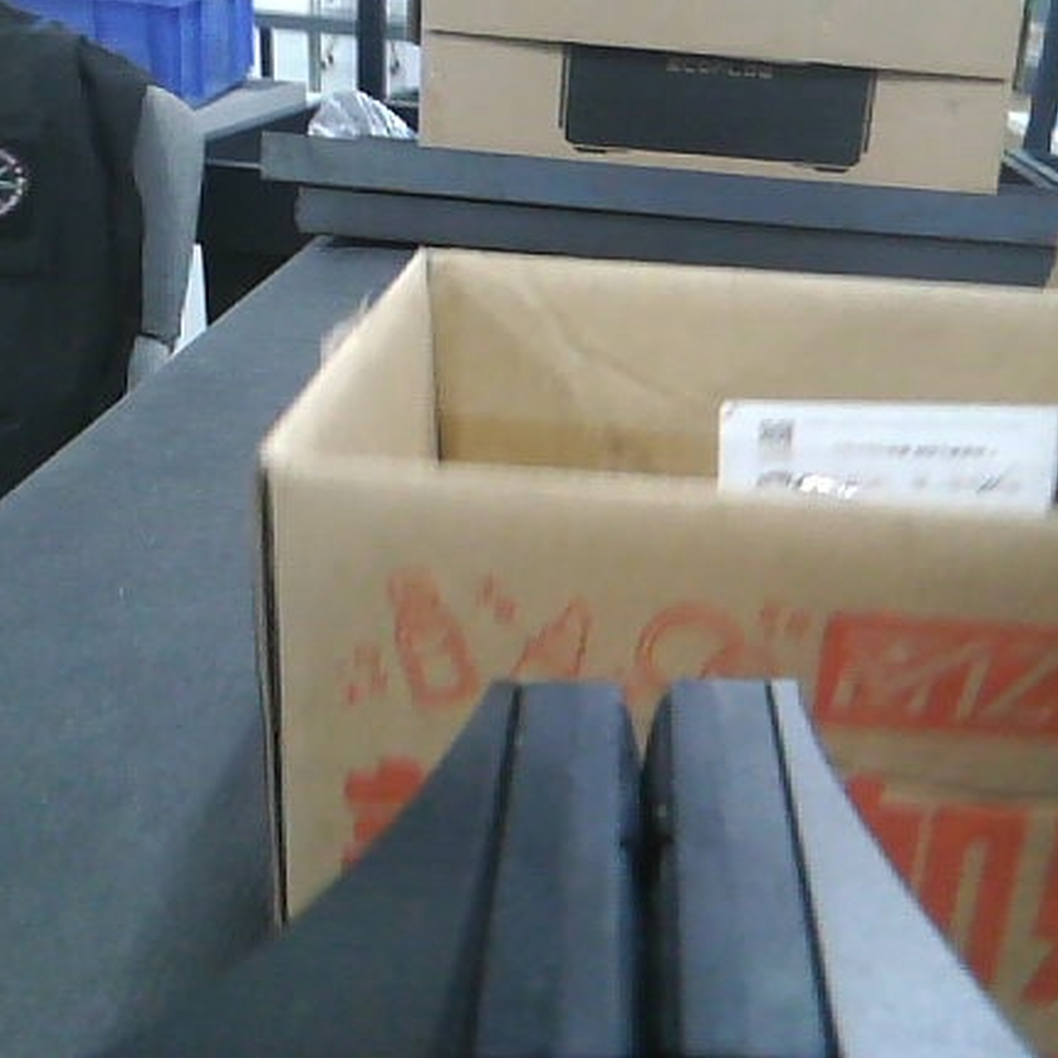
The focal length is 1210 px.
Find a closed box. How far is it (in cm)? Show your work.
Position in the image: (721, 30)
Edges: (423, 3), (1016, 48)
Size in pixels = sqrt((1016 - 423)**2 + (48 - 3)**2) = 595 px
Real size ~ 45.6 cm
Distance from the camera = focal length * real size / size in pixels = 1210 * 45.6 / 595 = 92.7 cm
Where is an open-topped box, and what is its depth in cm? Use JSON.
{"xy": [843, 694], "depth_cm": 21.4}
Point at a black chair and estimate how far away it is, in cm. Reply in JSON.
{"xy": [11, 251], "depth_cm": 107.1}
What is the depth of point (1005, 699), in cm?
21.4
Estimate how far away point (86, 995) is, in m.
0.290
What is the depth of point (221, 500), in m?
0.555
